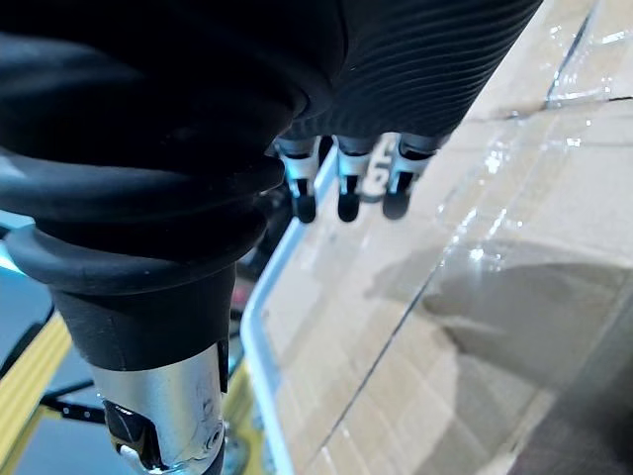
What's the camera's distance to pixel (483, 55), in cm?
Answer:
7
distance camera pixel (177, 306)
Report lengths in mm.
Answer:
63
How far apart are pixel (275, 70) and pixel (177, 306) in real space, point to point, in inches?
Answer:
2
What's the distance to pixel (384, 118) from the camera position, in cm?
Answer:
9
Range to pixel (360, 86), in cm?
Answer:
8
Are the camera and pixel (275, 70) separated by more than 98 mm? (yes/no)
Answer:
no
